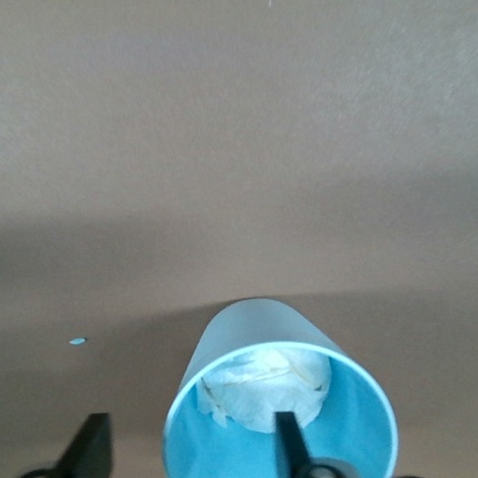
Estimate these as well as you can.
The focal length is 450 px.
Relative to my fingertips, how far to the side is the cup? 0.011 m right
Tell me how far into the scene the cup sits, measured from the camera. 0.181 m
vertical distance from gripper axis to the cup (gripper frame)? 0.024 m down
